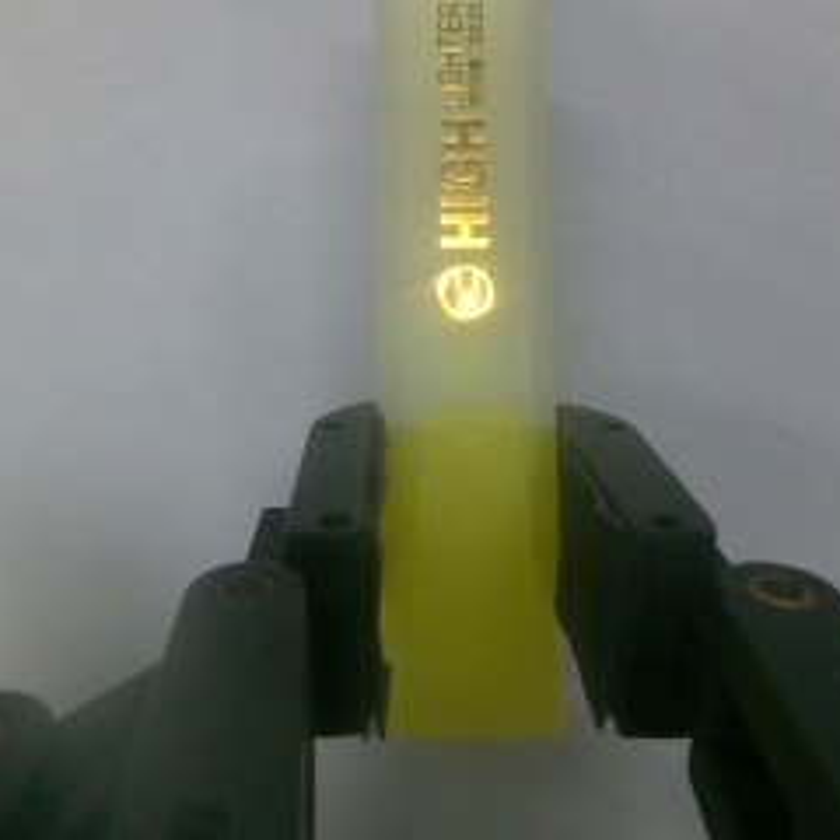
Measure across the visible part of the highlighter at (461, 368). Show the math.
Physical size: about 1.9 cm
Edge pixels: (380, 370), (552, 367)
Apparent size = sqrt((552 - 380)^2 + (370 - 367)^2) = 172 px
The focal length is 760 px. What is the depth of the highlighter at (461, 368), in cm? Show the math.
Distance = focal length * physical size / apparent size = 760 * 1.9 / 172 = 8.4 cm
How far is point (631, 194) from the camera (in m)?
0.139
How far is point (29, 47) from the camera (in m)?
0.145
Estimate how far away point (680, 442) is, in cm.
13.0
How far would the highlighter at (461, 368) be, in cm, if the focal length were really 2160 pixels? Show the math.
Distance = focal length * physical size / apparent size = 2160 * 1.9 / 172 = 23.9 cm
